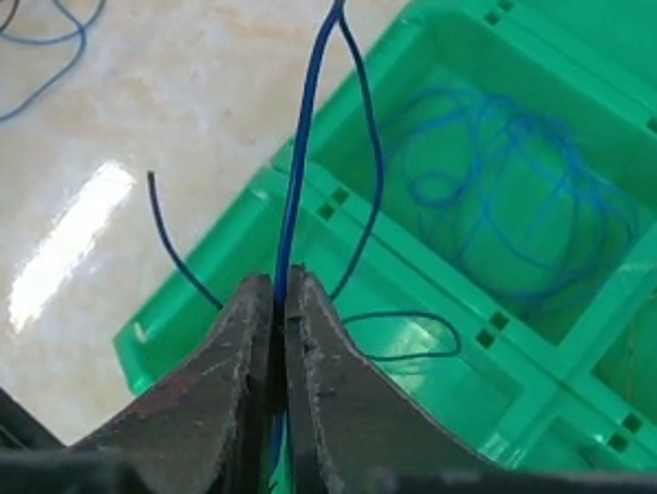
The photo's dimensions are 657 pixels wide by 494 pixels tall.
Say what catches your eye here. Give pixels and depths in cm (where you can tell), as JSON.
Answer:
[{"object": "blue coil", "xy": [514, 188], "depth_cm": 46.1}, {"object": "blue wire", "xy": [300, 131]}]

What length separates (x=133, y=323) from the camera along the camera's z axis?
43.3 centimetres

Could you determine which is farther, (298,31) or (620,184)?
(298,31)

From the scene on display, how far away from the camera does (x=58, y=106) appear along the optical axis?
0.507m

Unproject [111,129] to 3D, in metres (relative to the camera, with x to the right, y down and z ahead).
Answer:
(-0.128, -0.070, 0.501)

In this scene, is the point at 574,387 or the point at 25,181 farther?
the point at 25,181

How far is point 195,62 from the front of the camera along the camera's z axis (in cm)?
50.4

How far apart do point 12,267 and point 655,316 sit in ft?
1.143

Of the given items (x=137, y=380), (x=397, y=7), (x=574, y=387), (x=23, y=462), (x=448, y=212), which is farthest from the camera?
(x=397, y=7)

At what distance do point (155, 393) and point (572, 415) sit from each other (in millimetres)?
301

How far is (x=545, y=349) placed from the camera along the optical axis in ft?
1.203

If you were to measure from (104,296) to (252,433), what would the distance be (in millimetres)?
414

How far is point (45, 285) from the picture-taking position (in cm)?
48.5

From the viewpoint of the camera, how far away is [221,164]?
489 millimetres

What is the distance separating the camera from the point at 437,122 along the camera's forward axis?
47.6cm

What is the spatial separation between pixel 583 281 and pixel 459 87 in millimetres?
124

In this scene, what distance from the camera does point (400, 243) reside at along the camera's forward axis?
38.5 cm

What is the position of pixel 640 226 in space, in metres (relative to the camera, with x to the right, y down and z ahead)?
(0.158, -0.011, 0.444)
